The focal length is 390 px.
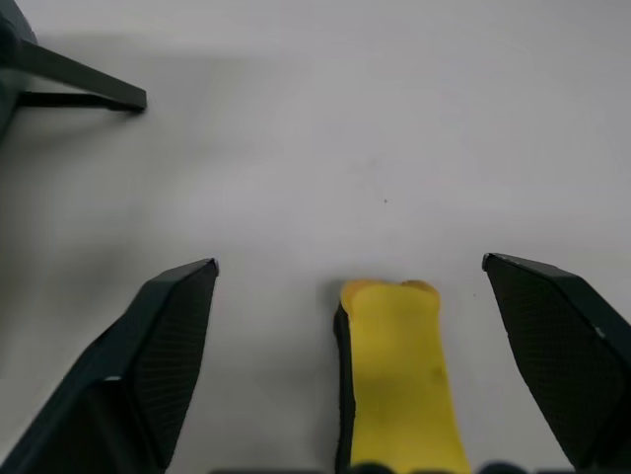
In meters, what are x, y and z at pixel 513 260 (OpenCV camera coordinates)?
(0.049, 0.006, 0.094)

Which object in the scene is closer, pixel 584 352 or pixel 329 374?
pixel 584 352

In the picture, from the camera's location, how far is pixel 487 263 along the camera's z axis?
4.09 inches

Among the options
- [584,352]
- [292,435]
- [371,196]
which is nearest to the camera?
[584,352]

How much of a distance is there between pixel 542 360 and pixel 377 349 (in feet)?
0.214

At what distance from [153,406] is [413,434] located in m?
0.092

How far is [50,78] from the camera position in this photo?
5.53 inches

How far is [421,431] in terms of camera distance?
127 mm

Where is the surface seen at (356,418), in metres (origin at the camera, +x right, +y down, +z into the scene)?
(0.015, 0.059, 0.127)

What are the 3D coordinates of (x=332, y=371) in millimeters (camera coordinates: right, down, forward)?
(9, 52, 150)

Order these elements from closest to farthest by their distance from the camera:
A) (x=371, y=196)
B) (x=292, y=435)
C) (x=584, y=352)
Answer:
(x=584, y=352) < (x=292, y=435) < (x=371, y=196)

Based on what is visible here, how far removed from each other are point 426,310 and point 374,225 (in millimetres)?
51

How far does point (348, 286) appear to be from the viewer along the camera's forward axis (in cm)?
14.8

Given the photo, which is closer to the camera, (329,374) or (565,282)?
(565,282)

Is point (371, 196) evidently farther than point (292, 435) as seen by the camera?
Yes

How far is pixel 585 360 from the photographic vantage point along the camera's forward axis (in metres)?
0.066

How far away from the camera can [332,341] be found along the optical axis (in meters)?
0.154

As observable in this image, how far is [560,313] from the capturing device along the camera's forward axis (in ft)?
0.237

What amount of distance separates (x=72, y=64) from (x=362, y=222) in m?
0.134

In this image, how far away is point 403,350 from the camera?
0.453 feet

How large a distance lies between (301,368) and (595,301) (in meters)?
0.101

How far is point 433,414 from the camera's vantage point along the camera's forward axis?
0.427 ft
